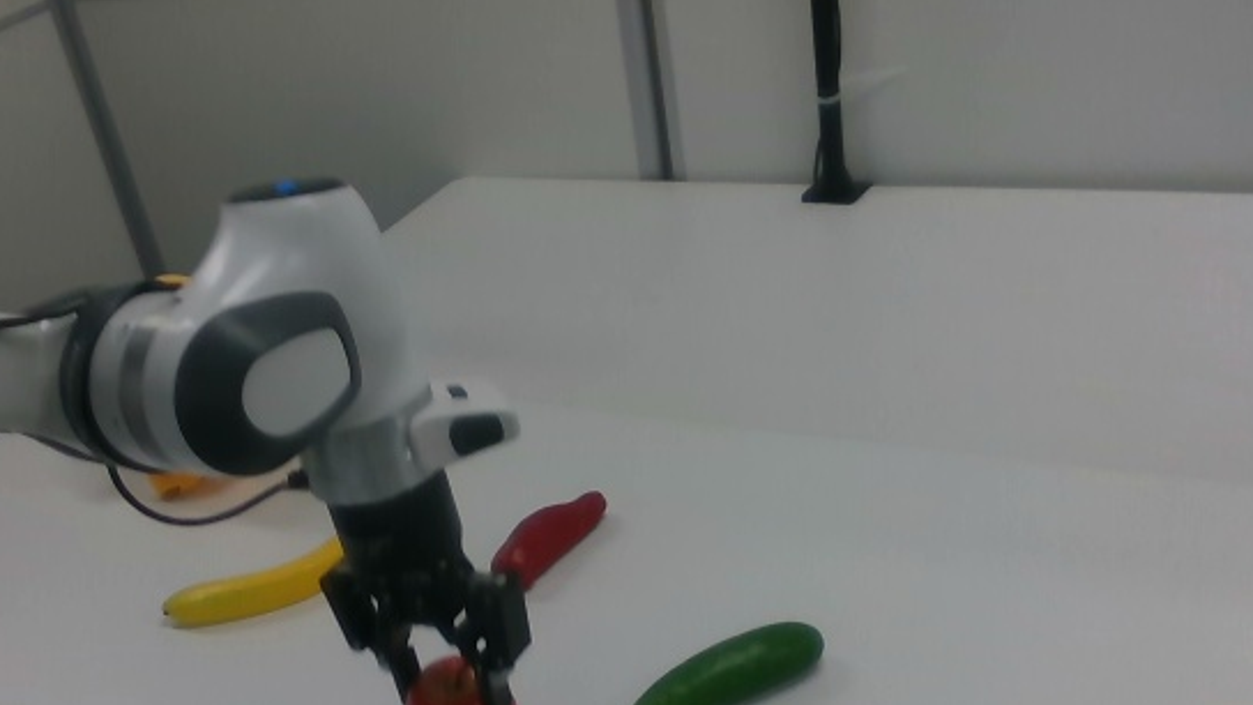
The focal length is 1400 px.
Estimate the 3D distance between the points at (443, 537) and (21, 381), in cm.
25.3
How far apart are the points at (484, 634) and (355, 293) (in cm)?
24.5
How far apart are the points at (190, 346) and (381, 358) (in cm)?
12.3
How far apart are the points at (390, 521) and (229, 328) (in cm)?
17.0
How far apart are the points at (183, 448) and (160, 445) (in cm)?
1.8
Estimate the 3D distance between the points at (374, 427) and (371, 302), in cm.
7.0
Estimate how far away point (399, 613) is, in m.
0.884
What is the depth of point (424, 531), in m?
0.826
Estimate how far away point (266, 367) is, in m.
0.699
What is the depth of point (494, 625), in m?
0.846
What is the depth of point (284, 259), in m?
0.728
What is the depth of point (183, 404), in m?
0.687
